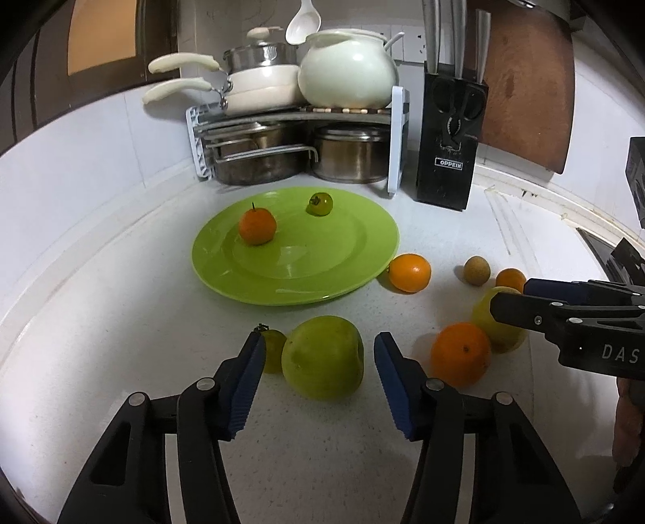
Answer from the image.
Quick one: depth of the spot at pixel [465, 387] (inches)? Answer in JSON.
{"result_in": 5.4}
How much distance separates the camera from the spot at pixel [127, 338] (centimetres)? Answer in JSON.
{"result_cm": 17.2}
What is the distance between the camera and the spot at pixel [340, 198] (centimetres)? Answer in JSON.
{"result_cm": 32.0}
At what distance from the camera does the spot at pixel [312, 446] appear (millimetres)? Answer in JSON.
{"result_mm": 118}
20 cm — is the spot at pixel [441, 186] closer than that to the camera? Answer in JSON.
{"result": false}
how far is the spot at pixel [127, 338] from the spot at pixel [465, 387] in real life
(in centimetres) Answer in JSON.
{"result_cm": 28.0}
